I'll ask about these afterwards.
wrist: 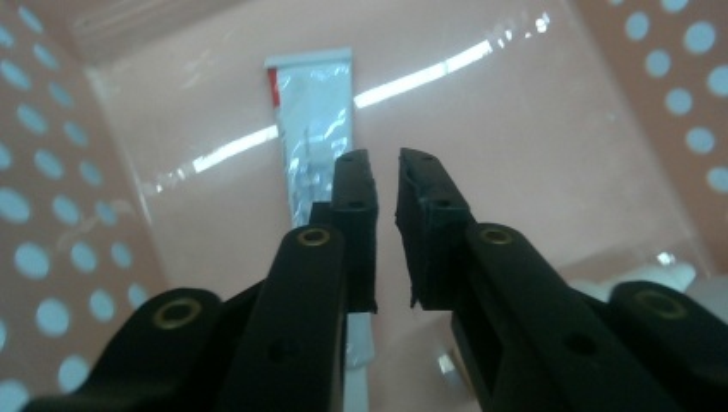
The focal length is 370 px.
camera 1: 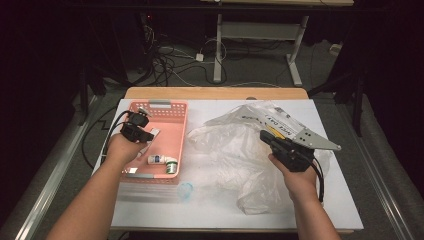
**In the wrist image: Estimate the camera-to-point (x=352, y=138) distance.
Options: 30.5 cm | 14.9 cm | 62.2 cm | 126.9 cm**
14.9 cm

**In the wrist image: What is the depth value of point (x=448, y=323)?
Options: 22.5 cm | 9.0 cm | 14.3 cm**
14.3 cm

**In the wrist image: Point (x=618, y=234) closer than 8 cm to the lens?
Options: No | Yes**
No

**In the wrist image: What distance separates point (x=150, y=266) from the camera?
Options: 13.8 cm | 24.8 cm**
13.8 cm

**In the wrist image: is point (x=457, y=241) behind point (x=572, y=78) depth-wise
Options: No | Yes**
No

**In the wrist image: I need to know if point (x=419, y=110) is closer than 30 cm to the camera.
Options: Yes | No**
Yes

